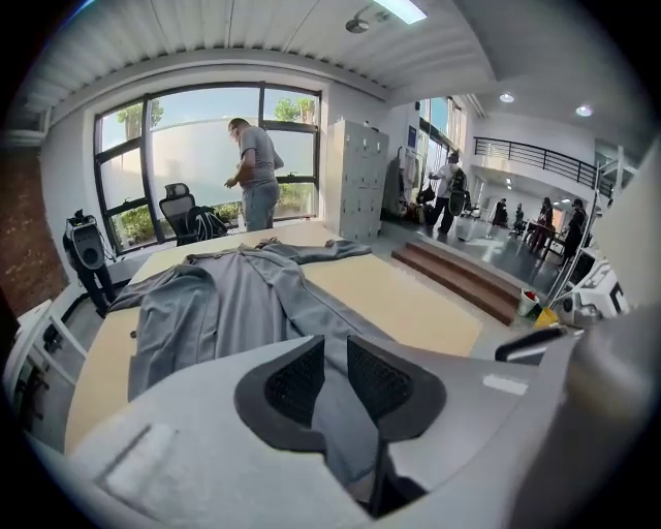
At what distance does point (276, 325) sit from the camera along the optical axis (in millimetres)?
292

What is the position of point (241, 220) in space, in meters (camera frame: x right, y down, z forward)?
(-1.369, -0.606, 2.113)

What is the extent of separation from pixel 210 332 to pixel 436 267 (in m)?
2.268

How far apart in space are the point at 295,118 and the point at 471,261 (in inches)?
130.52

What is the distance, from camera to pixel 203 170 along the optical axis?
1.575m

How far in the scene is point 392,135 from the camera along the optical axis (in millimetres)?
2432

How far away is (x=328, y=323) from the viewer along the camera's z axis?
30.6 cm

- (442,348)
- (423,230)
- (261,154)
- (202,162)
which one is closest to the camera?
(442,348)

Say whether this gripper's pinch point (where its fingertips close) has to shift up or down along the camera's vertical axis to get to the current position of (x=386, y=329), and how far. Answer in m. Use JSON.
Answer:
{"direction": "down", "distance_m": 0.096}

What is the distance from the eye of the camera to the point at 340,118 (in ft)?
5.524

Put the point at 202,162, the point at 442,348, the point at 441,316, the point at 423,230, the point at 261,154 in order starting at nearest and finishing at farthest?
the point at 442,348 < the point at 441,316 < the point at 261,154 < the point at 202,162 < the point at 423,230

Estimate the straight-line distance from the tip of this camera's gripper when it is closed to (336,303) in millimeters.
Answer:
269

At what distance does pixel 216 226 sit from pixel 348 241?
147.0 centimetres

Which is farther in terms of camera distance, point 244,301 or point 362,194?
point 362,194

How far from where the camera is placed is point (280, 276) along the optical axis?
40.6cm

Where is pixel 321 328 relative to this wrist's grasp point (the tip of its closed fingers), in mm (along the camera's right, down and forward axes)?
(-29, 81, 185)

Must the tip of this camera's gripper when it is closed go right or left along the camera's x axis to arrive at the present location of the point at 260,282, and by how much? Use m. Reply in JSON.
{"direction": "left", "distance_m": 0.205}

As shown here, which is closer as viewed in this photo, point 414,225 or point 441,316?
point 441,316

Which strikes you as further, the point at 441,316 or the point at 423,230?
the point at 423,230

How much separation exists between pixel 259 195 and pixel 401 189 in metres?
2.616

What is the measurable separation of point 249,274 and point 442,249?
100.73 inches

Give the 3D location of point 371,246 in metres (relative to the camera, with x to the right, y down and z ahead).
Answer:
(0.645, -0.238, 2.522)

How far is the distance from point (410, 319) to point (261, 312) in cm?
34.5

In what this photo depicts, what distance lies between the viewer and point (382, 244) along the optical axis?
8.552 ft

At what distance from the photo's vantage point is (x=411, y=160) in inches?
97.07

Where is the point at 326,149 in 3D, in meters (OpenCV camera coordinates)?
(-0.079, -1.642, 2.007)

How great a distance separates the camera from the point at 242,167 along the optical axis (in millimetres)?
1037
